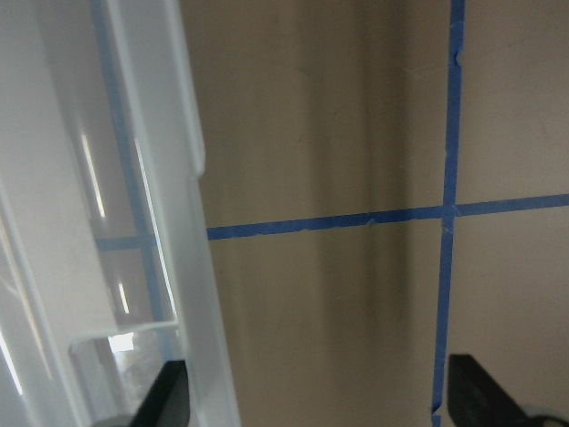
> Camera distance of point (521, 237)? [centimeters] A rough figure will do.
35 centimeters.
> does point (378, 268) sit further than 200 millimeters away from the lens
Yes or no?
Yes.
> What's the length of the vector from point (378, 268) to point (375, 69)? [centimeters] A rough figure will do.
15 centimeters.
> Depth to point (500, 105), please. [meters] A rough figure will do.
0.31 meters.
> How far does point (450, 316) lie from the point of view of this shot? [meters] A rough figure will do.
0.37 meters.
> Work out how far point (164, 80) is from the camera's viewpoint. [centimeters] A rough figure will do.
29 centimeters.
